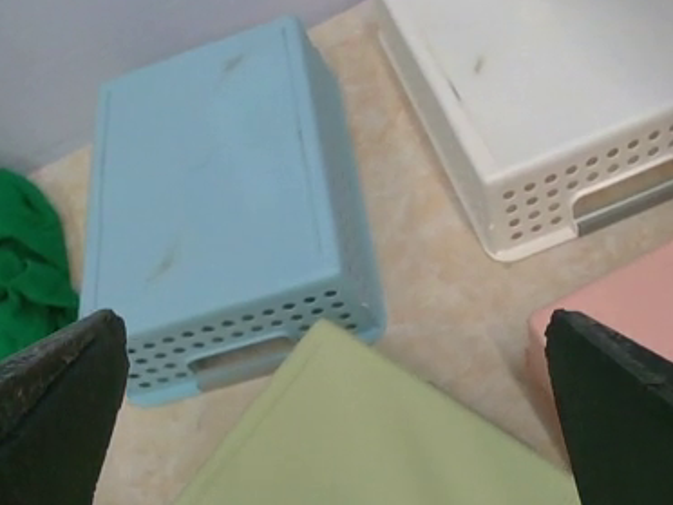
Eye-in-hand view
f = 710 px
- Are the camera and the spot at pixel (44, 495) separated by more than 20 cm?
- No.
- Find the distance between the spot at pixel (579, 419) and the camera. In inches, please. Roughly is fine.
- Approx. 5 in.
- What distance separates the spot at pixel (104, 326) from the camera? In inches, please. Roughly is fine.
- Approx. 5 in.
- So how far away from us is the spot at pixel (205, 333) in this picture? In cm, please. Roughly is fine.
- Approx. 49 cm.
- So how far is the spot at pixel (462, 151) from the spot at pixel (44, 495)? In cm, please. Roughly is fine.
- Approx. 41 cm.
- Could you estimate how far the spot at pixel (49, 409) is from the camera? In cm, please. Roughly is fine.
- Approx. 11 cm.
